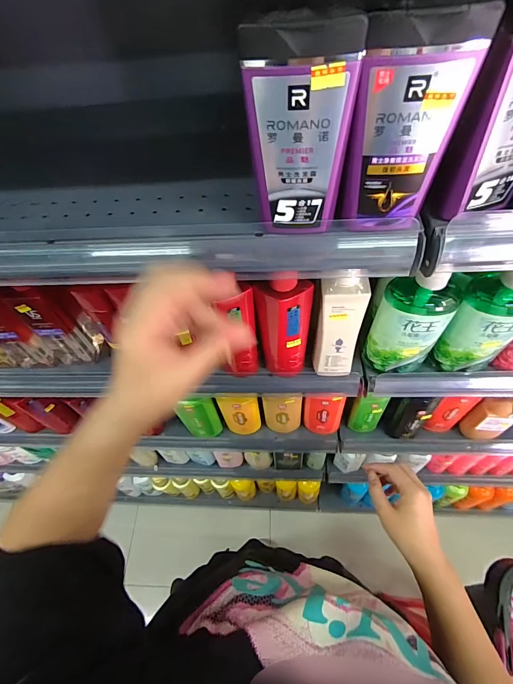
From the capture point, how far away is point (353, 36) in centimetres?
19.9

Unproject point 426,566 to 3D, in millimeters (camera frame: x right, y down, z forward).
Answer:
(221, 290, 433)

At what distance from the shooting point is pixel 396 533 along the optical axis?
0.46m

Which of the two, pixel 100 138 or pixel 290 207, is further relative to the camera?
pixel 100 138

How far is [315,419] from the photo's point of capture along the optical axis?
761 mm

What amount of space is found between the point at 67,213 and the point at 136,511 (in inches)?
54.93

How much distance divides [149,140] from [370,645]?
593 mm

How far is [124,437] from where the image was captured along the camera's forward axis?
11.08 inches

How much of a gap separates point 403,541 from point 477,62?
20.03 inches

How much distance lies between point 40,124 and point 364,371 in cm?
53.5

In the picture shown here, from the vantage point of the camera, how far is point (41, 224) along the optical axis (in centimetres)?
35.3

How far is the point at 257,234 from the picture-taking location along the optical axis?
322 millimetres

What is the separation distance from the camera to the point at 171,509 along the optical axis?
4.675 feet

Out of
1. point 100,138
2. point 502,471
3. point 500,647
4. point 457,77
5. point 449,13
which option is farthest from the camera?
point 502,471

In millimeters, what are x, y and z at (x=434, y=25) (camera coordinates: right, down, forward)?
(104, -185, 195)

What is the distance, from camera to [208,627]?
0.926 ft

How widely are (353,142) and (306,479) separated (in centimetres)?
113.9

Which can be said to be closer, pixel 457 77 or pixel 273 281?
pixel 457 77

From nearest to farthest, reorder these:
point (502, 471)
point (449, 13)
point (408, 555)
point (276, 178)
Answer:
point (449, 13) → point (276, 178) → point (408, 555) → point (502, 471)

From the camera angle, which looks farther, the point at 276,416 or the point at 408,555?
the point at 276,416

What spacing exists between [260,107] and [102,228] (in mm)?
206

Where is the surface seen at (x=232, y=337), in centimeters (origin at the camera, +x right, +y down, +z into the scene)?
(-2.0, -0.4, 27.8)

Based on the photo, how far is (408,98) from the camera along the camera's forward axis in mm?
224
